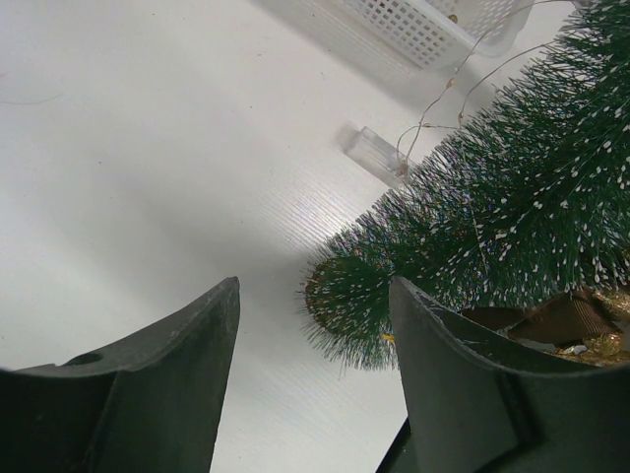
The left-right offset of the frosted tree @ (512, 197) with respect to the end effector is 7.7cm to the right.
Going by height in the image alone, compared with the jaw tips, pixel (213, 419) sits lower.
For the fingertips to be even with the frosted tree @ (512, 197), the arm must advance 2.6cm.
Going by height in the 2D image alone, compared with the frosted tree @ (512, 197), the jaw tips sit lower.
